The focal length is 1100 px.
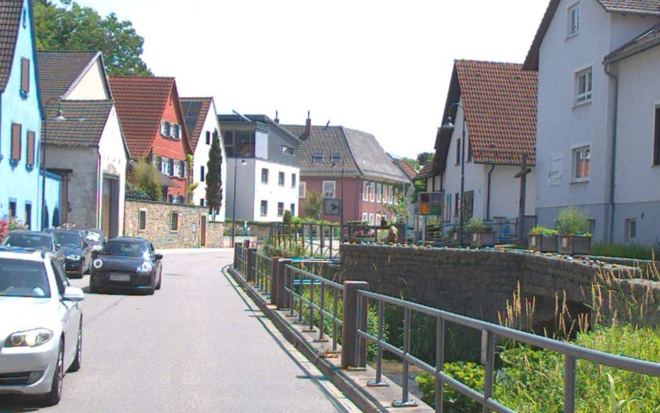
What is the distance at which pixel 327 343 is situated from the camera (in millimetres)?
17891

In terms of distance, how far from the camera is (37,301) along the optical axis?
11678 mm

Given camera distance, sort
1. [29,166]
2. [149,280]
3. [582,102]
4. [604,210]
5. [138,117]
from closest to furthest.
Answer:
1. [149,280]
2. [604,210]
3. [582,102]
4. [29,166]
5. [138,117]

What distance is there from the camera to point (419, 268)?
920 inches

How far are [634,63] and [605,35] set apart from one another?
2485mm

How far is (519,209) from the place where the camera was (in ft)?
171

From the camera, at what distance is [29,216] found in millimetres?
51581

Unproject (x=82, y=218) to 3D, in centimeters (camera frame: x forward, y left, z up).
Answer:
(6098, 1334, -66)

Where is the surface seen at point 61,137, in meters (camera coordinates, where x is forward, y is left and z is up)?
(61.22, 14.42, 3.51)

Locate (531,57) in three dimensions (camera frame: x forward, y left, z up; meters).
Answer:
(45.93, -8.41, 5.94)

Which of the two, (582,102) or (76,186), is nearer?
(582,102)

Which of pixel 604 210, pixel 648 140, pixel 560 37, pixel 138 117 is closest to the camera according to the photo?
pixel 648 140

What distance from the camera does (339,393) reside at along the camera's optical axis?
41.8 ft

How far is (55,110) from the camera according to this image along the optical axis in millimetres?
63806

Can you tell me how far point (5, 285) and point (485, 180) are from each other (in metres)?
39.4

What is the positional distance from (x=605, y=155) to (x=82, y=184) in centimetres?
3283

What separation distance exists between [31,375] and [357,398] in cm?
346

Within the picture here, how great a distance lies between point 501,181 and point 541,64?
27.0 ft

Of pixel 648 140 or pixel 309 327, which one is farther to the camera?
pixel 648 140

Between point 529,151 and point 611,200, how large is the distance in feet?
48.5

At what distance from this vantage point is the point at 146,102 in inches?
3167

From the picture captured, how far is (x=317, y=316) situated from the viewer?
21556 millimetres

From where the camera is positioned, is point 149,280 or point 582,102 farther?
point 582,102
